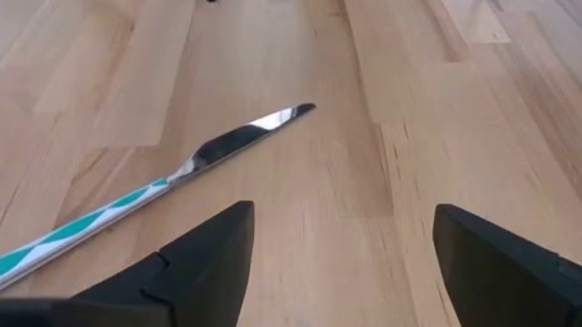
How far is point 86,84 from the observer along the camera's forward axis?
30.8 centimetres

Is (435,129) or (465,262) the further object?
(435,129)

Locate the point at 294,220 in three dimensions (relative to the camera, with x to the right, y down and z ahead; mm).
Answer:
(2, 31, 230)

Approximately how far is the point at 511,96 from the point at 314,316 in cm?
21.5

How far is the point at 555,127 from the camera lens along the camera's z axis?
0.890ft

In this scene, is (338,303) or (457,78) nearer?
(338,303)

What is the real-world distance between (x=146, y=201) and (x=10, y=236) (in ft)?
0.231

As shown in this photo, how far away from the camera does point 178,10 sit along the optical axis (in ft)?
1.224

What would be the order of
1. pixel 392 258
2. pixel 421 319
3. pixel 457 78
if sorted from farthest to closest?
pixel 457 78 → pixel 392 258 → pixel 421 319

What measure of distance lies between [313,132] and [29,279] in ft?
0.572

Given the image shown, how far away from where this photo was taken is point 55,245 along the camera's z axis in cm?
21.5

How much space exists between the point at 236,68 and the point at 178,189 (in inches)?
4.59

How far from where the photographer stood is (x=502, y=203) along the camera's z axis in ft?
0.765

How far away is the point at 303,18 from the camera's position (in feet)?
1.191

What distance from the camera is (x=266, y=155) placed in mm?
261

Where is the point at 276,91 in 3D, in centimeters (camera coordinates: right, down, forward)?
(-1.0, -5.3, 30.1)

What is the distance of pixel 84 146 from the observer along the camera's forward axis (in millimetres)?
269

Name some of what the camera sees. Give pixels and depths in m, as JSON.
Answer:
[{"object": "knife", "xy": [125, 212], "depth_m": 0.233}]
